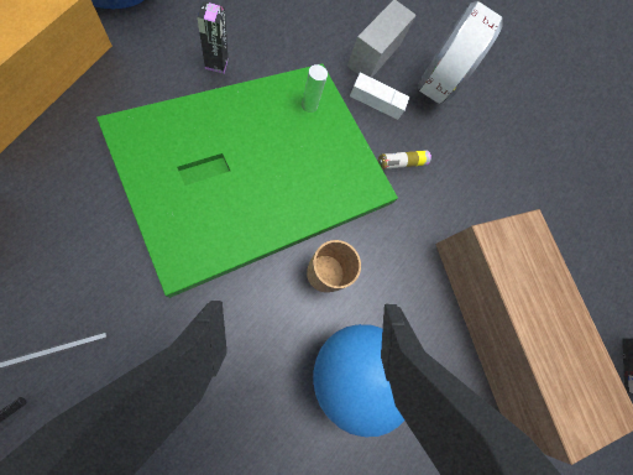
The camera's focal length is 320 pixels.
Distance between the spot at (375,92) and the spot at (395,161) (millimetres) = 75
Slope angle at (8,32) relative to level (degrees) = 0
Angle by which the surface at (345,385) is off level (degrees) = 39
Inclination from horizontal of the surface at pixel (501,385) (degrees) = 90
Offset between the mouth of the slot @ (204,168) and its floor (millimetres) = 7
